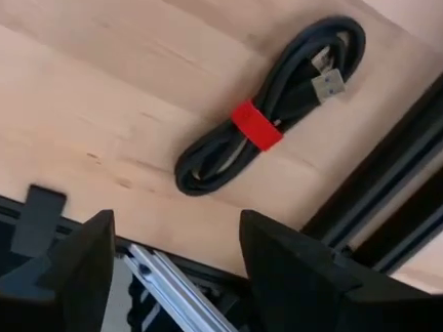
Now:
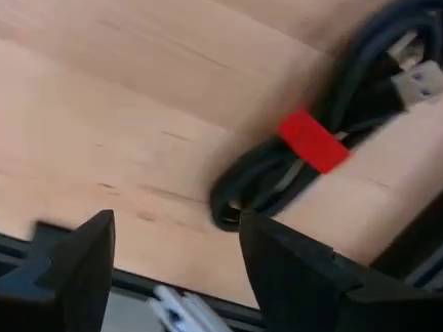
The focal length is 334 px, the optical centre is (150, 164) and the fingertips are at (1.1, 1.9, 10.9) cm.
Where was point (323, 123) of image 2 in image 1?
[261, 111]
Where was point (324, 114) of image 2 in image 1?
[262, 104]
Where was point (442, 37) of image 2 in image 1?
[345, 52]
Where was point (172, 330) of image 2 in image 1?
[141, 279]
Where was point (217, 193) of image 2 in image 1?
[182, 164]
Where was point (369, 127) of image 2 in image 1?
[296, 116]
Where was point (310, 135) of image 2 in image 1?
[254, 121]
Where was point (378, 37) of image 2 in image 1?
[302, 49]
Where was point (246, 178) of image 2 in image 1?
[204, 153]
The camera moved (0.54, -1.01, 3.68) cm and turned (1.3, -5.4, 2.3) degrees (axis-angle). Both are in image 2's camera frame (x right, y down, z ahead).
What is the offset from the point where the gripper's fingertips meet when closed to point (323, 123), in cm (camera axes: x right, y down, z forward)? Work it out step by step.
Same point in image 1: (261, 111)
Lens distortion: small
With the camera's turn undone = (261, 111) rotated by (-1.3, 5.4, -2.3) degrees = (295, 112)
Parallax in x = 295 − 323 = -28 px
Pixels from centre = 295 − 150 = 145 px
Depth = (focal length × move right − pixels from centre × move ahead) / parallax = (334 × 0.54 − 145 × 3.68) / (-28) = (180.36 − 533.6) / (-28) = -353.24 / (-28) = 12.6 cm
Right of the camera = (x − centre x) × depth / focal length = (323 − 150) × 12.6 / 334 = 6.5 cm
Down from the camera = (y − centre y) × depth / focal length = (123 − 164) × 12.6 / 334 = -1.5 cm
From the fingertips = (right, down, depth) − fingertips = (6.5, -1.5, 12.6) − (1.1, 1.9, 10.9) = (5.4, -3.4, 1.7) cm
Would the fingertips close on that exact spot? no
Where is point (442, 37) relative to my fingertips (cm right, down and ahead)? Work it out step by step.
Same point in image 1: (345, 52)
Lens distortion: small
With the camera's turn undone = (345, 52) rotated by (-1.3, 5.4, -2.3) degrees = (383, 45)
Parallax in x = 383 − 442 = -59 px
Pixels from centre = 383 − 150 = 233 px
Depth = (focal length × move right − pixels from centre × move ahead) / parallax = (334 × 0.54 − 233 × 3.68) / (-59) = (180.36 − 857.44) / (-59) = -677.08 / (-59) = 11.5 cm
Right of the camera ≈ 10.2 cm
Down from the camera ≈ -4.5 cm
From the fingertips = (right, down, depth) − fingertips = (10.2, -4.5, 11.5) − (1.1, 1.9, 10.9) = (9.1, -6.4, 0.6) cm
Would the fingertips close on that exact spot? no
